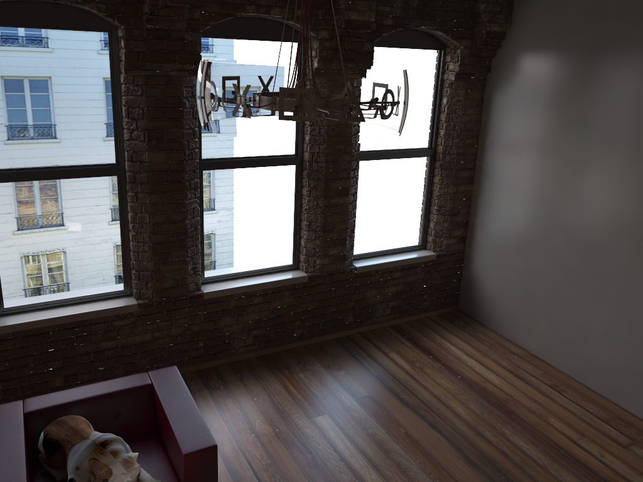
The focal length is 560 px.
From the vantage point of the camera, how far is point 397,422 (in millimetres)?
4115

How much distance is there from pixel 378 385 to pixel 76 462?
2452 mm

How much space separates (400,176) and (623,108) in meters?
1.97

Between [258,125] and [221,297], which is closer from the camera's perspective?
[258,125]

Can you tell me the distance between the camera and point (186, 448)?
9.47ft

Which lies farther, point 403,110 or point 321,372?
point 321,372

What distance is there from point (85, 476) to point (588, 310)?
3.88 meters

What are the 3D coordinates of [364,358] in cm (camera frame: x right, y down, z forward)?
(38, 128, 495)

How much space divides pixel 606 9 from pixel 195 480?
4.28 metres

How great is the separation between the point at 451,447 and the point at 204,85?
3136 millimetres

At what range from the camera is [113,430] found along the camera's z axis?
10.9 feet

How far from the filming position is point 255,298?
476 cm

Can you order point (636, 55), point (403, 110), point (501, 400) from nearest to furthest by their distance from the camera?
point (403, 110)
point (636, 55)
point (501, 400)

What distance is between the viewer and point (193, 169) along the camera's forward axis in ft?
13.9

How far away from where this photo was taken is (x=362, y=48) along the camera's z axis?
4508 millimetres

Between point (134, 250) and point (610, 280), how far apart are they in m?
3.71

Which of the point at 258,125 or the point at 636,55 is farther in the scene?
the point at 636,55

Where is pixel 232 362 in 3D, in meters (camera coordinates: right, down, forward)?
(-0.77, 1.27, 4.79)

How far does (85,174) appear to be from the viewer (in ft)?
13.1

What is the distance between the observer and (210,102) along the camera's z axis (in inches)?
74.6

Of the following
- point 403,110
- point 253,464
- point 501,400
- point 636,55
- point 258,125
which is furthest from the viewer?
point 501,400

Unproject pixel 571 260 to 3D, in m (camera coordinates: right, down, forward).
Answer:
(2.11, 0.38, 4.70)

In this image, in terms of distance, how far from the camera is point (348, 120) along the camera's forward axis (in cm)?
181
